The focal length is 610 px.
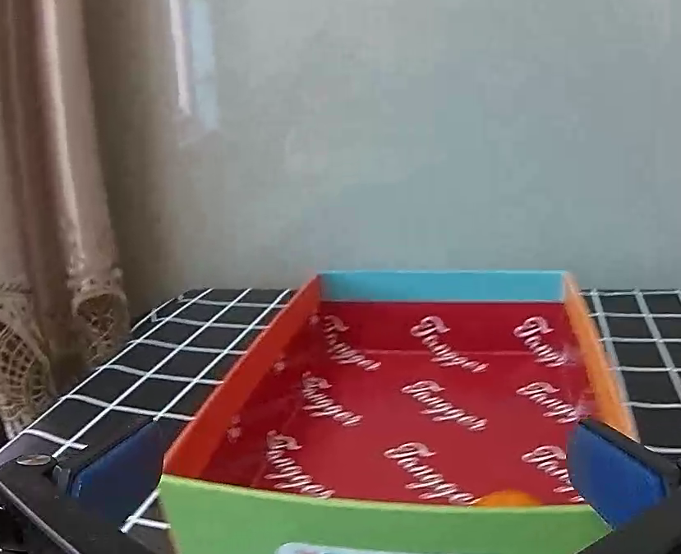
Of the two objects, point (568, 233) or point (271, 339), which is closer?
point (271, 339)

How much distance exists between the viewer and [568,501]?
24.9 cm

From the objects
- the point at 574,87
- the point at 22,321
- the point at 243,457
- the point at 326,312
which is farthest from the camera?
the point at 22,321

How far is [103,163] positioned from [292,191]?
0.229 metres

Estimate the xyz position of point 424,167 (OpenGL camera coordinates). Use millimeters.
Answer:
(77, 101, -560)

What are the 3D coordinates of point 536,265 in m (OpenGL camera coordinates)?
(0.183, 0.011, -0.557)

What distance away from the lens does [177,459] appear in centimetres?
21.7

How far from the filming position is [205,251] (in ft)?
2.120

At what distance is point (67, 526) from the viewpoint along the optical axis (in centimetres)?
7.4

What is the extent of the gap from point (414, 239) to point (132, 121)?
1.071 ft

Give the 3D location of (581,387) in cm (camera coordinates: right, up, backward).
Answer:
(12.9, -6.0, -30.9)

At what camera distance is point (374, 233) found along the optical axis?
591mm

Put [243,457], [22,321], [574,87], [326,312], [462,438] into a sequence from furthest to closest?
1. [22,321]
2. [574,87]
3. [326,312]
4. [462,438]
5. [243,457]

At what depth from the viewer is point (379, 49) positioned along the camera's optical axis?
538 millimetres

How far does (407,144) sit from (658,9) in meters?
0.268

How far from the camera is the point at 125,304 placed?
628mm

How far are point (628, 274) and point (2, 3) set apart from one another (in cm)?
66.1

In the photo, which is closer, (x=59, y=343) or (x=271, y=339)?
(x=271, y=339)

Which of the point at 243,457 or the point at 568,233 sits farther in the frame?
the point at 568,233

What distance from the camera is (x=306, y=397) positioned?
0.370 m

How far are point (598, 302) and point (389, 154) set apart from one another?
232 mm

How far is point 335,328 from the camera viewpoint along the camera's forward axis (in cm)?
42.8
